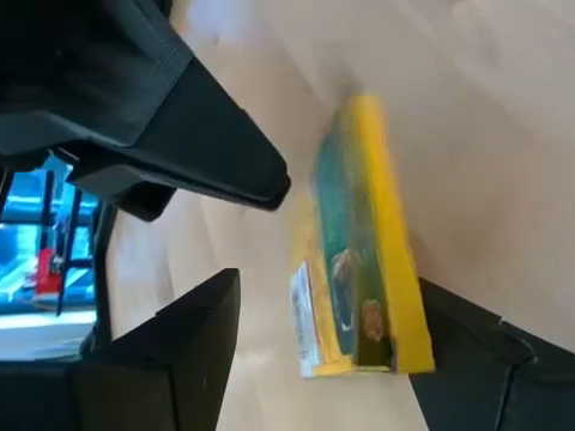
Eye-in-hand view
If I'm looking through this camera, how far away is the spot at <121, 235>?
Answer: It's roughly 22.6in from the lens.
What's the z-distance of the spot at <436, 47> from the camera?
Answer: 5.3in or so.
depth from camera for the spot at <488, 194>
Answer: Estimated at 4.6in.
How far apart, point to point, are the spot at <398, 60> and the spot at <400, 341>?
Answer: Looks like 4.3in.
Guess how far the spot at <395, 406> is from the lens.
Answer: I'd estimate 5.5in.
The spot at <398, 60> — depth?
Answer: Maybe 5.9in.
how far the spot at <395, 406> from the spot at <436, 47>
Answer: Just about 5.0in.
